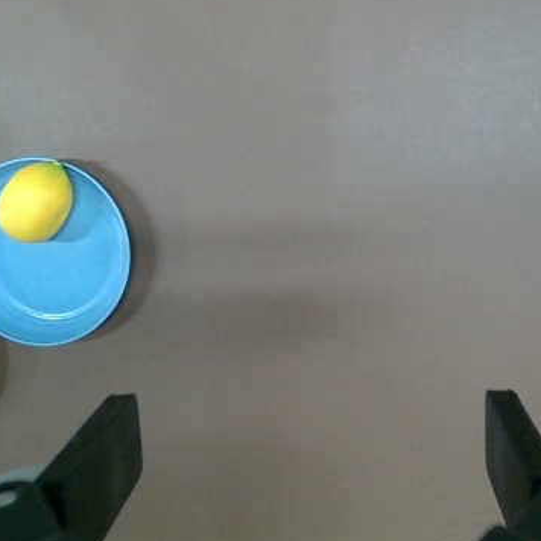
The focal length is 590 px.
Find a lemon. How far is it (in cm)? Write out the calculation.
Position in the image: (34, 202)
Endpoints: (6, 232), (65, 173)
Span in the image = sqrt((65 - 6)**2 + (232 - 173)**2) = 83 px
Physical span ~ 7.9 cm
Distance = focal length * physical span / span in the image = 590 * 7.9 / 83 = 56.2 cm
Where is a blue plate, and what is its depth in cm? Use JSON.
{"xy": [52, 274], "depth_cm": 62.9}
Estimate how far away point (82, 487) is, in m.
0.117
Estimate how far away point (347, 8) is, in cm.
60.2
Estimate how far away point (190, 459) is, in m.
0.646
